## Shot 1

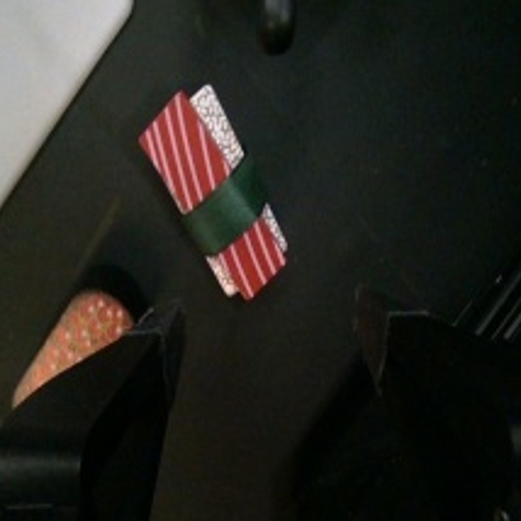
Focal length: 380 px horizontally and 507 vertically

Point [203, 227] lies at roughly 173mm from the camera.
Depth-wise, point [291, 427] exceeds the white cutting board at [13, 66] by 65mm.
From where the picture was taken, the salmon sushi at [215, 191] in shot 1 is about 168mm away.
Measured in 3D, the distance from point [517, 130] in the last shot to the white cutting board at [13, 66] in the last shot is 272mm.
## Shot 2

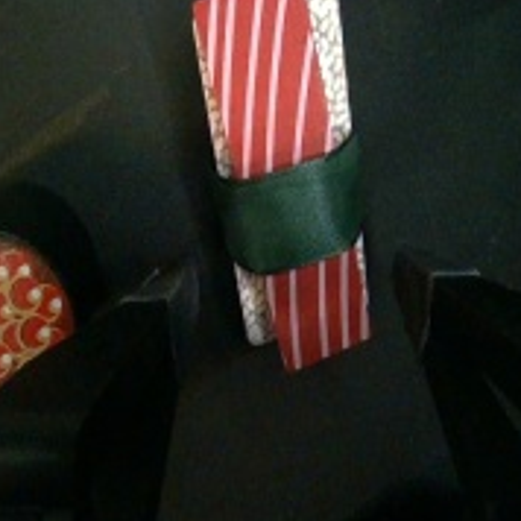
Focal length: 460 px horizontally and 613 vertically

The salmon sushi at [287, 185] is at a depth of 109mm.
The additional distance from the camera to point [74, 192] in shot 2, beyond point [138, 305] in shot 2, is 20mm.
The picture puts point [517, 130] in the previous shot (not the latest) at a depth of 229mm.
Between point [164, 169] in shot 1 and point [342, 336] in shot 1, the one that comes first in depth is point [164, 169] in shot 1.
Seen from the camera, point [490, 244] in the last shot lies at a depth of 169mm.
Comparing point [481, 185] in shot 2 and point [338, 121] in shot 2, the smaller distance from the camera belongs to point [338, 121] in shot 2.
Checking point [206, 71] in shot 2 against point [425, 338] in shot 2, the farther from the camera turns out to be point [425, 338] in shot 2.
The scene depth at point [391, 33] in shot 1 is 204mm.
